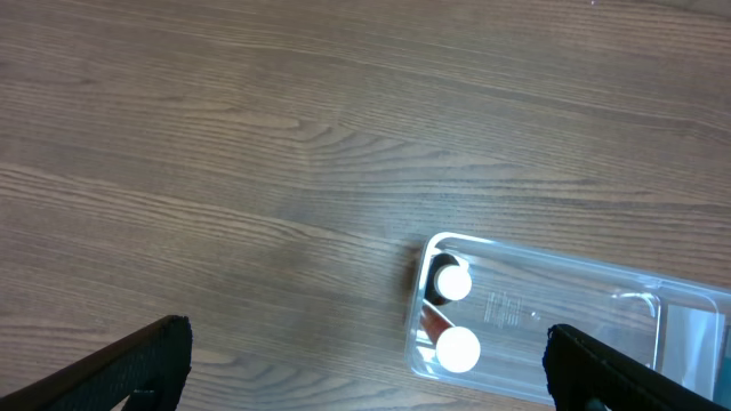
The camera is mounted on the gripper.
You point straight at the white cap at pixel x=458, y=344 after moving 71 millimetres right and 150 millimetres down.
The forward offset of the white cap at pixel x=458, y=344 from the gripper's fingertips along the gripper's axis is 140 millimetres.
